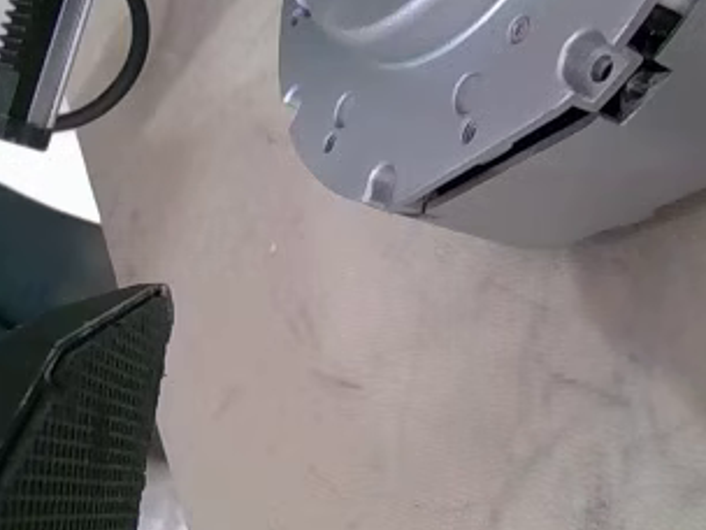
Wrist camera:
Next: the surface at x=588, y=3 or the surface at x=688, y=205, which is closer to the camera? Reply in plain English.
The surface at x=588, y=3 is the nearer one.
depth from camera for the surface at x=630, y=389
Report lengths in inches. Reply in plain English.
The depth is 5.1 inches.
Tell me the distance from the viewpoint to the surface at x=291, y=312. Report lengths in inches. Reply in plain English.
Looks like 8.5 inches.
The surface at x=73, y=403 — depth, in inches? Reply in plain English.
About 2.9 inches from the camera.
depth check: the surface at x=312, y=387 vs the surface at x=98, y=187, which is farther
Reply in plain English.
I'd go with the surface at x=98, y=187.
